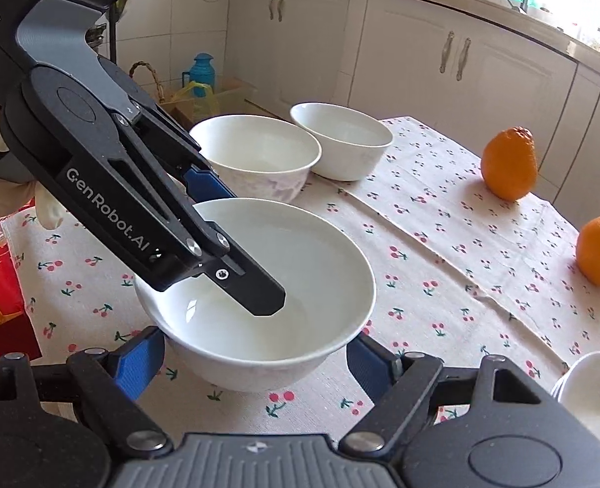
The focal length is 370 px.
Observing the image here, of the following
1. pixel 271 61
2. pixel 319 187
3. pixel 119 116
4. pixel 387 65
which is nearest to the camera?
pixel 119 116

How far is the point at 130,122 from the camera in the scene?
136 mm

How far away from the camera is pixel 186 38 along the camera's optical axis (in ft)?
5.174

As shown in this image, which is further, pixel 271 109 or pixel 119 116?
pixel 271 109

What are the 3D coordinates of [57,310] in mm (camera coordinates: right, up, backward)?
(-153, -43, -196)

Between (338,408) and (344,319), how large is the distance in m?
0.070

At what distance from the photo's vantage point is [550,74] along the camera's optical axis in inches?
30.50

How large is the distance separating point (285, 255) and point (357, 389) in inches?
3.53

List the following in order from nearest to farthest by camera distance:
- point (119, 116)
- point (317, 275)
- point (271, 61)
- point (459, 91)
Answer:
point (119, 116), point (317, 275), point (459, 91), point (271, 61)

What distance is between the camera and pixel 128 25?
1346 millimetres

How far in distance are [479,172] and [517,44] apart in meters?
0.677

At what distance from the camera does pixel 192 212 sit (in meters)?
0.127

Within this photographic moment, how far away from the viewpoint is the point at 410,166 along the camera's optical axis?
44.2cm

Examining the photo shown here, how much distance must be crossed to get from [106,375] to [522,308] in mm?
322

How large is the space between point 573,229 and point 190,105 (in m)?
1.034

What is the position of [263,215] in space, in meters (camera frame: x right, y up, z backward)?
(-0.019, 0.015, -0.190)

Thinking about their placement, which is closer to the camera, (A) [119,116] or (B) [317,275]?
(A) [119,116]

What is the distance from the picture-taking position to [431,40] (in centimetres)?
100.8

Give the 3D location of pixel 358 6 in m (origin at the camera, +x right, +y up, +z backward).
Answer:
(0.237, 0.856, -1.135)

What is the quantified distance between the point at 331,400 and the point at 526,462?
160 millimetres

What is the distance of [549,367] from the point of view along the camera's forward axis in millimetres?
237

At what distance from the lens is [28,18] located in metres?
0.082

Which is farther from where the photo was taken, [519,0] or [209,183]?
[519,0]
